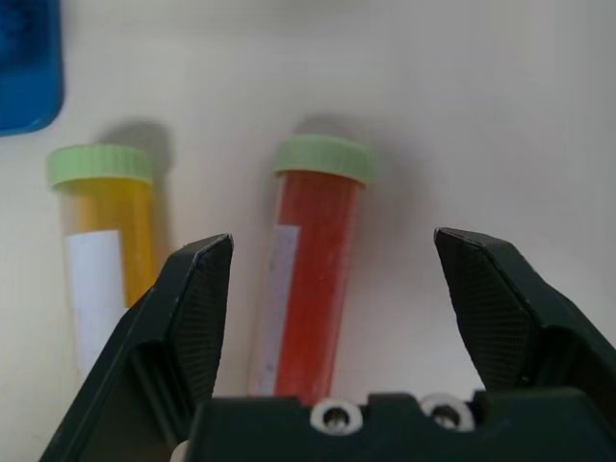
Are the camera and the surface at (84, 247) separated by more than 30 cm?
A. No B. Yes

A

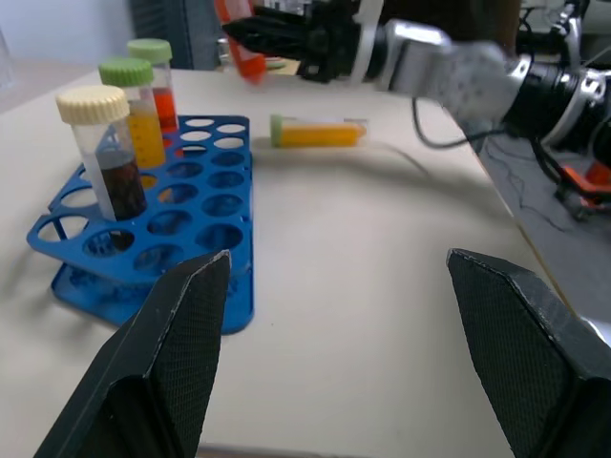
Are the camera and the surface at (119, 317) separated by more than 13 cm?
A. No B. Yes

B

